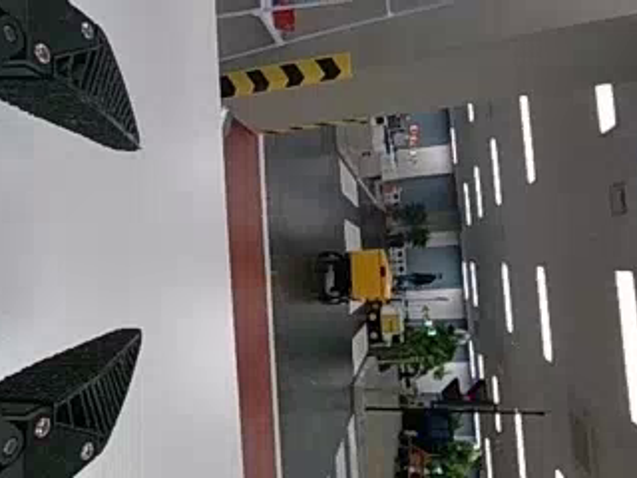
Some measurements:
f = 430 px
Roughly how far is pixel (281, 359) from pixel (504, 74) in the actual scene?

Approx. 2453 millimetres

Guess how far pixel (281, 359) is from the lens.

Approx. 3361 millimetres

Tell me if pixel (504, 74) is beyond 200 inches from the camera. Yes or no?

No

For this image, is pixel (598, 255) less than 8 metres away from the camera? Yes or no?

Yes

